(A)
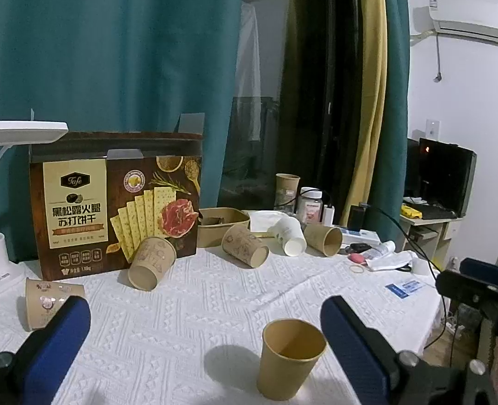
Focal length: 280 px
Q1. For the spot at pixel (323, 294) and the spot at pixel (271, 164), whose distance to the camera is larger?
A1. the spot at pixel (271, 164)

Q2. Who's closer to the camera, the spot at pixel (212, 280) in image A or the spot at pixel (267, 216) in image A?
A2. the spot at pixel (212, 280) in image A

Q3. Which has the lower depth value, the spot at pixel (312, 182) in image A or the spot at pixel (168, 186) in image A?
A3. the spot at pixel (168, 186) in image A

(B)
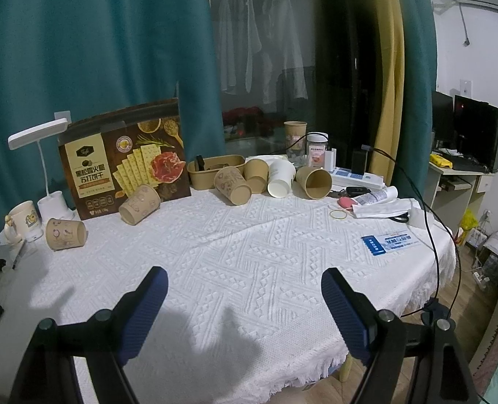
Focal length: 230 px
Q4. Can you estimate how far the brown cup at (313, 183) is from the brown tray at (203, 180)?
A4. 0.294 m

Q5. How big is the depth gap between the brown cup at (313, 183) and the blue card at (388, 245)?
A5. 0.191 m

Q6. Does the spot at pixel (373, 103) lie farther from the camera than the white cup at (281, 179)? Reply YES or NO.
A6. YES

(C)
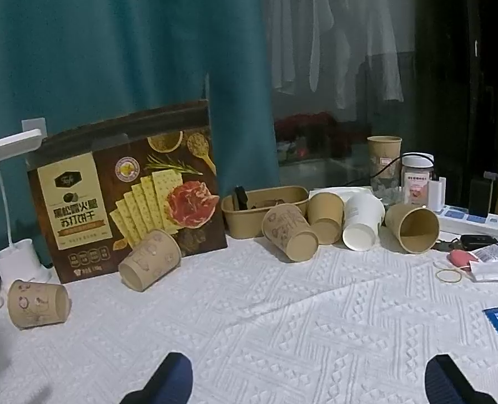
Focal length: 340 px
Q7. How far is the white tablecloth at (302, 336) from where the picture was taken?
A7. 0.353 m

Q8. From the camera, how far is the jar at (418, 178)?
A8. 0.618 m

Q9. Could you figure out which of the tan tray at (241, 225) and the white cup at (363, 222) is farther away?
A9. the tan tray

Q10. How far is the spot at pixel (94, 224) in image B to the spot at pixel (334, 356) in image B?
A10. 0.590 m

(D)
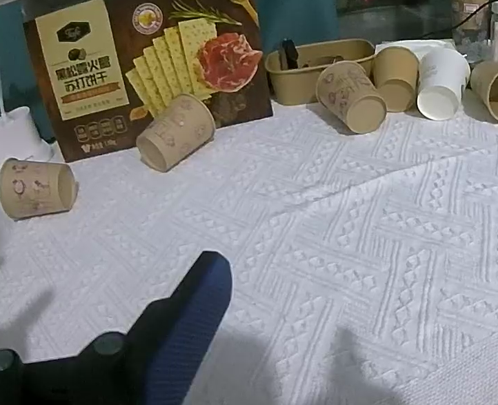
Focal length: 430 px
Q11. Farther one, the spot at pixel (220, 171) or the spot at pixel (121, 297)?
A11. the spot at pixel (220, 171)

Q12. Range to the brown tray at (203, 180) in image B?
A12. 0.603 m

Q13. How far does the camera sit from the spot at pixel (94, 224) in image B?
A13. 0.478 m

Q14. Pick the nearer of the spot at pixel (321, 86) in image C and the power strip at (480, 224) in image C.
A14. the power strip at (480, 224) in image C

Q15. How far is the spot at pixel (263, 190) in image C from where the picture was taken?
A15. 0.711 m

